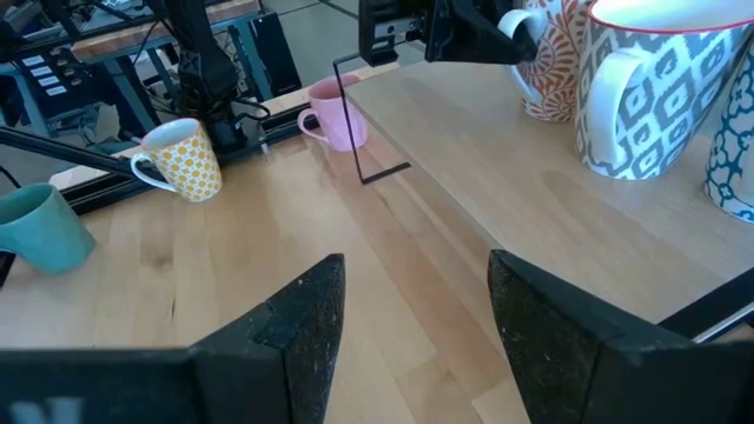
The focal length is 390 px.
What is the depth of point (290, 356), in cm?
6.4
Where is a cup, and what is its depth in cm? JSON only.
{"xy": [663, 46], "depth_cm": 21.4}
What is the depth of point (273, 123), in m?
0.715
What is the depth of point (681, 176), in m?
0.266
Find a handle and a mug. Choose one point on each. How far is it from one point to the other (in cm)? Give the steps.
Handle: pixel (624, 66), depth ≈ 22.1 cm
Mug: pixel (177, 145), depth ≈ 53.2 cm
Offset across the image ≈ 42.1 cm
Depth offset = 53.2 - 22.1 = 31.1 cm
Distance = √(offset across the image² + depth offset²) = √(42.1² + 31.1²) = 52.3 cm
